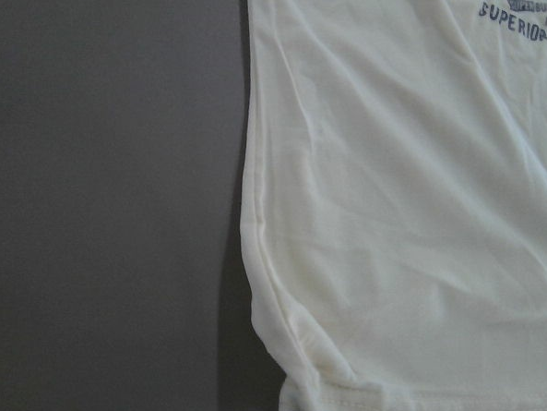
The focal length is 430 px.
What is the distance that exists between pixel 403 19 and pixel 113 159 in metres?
0.17

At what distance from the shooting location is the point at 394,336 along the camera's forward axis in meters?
0.20

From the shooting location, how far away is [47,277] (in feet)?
0.54

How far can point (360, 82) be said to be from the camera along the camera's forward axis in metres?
0.22

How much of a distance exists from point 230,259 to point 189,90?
0.08 m

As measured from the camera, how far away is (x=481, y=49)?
244 mm

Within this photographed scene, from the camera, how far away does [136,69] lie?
190 millimetres

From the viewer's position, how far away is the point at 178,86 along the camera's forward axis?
193mm

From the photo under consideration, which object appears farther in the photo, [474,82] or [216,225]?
[474,82]

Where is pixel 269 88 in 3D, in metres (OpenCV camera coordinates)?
(-0.002, -0.056, 0.204)

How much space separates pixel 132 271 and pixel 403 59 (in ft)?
0.56

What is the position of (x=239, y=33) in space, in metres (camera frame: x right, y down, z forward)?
(-0.016, -0.082, 0.206)

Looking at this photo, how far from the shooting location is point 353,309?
0.637 ft

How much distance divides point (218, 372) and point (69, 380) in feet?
0.18

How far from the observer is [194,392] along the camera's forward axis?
171 mm

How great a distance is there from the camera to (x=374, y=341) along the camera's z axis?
0.19 meters

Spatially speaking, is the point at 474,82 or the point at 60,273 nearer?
the point at 60,273

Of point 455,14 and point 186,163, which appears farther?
point 455,14

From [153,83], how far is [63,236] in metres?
0.07

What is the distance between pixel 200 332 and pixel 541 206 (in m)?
0.19

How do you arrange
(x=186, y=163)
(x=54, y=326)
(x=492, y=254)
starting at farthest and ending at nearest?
(x=492, y=254), (x=186, y=163), (x=54, y=326)

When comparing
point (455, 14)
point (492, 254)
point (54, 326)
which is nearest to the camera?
point (54, 326)

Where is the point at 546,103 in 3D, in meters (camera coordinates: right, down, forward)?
(0.160, -0.060, 0.250)
